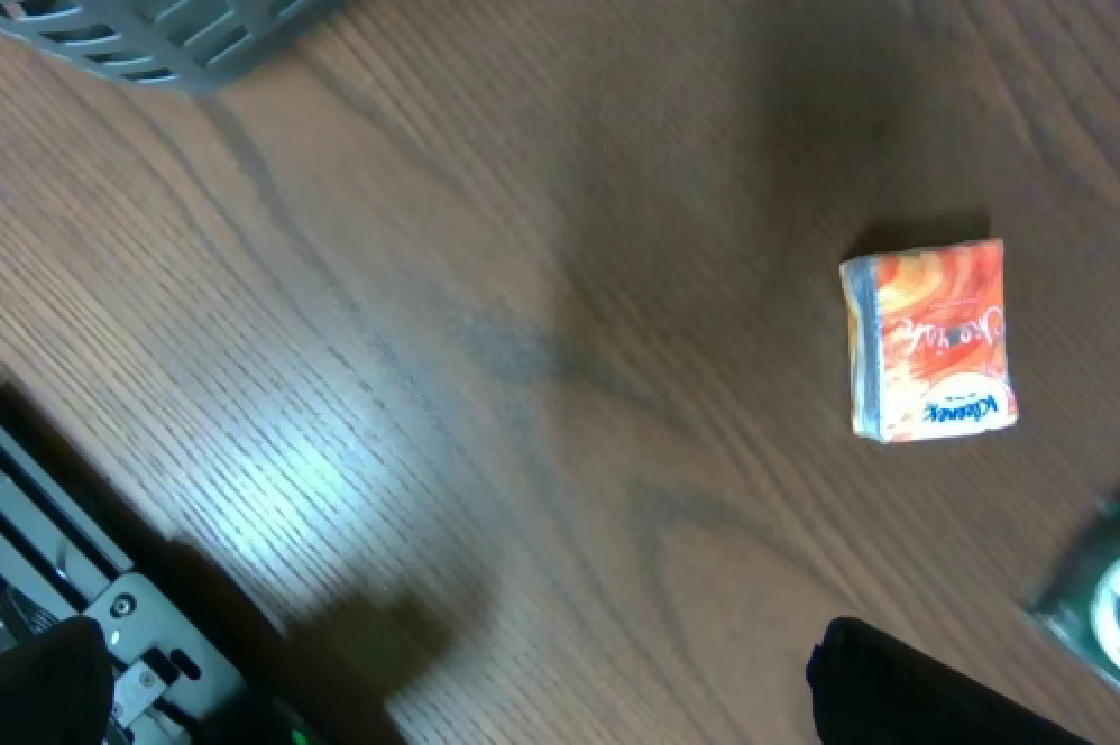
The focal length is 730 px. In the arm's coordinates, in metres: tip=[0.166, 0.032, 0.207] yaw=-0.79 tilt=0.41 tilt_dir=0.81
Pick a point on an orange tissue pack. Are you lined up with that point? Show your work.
Orange tissue pack: at (925, 295)
Where the gripper would land: (457, 458)
Offset right in the image ≈ 0.175 m
Offset up in the image ≈ 0.067 m
Image right, in the arm's axes = (cos(yaw), sin(yaw)) = (cos(-0.79), sin(-0.79)) = (0.704, -0.710)
Image up, in the arm's axes = (-sin(yaw), cos(yaw)) = (0.710, 0.704)
Move = offset right * image right + offset up * image up = 0.175 * (0.704, -0.710) + 0.067 * (0.710, 0.704) = (0.171, -0.077) m
Target = tip + move = (0.166, 0.032) + (0.171, -0.077) = (0.337, -0.045) m
Distance to move = sqrt(0.171^2 + (-0.077)^2) = 0.188 m
Lined up (within 0.02 m)? 0.188 >= 0.02, so no
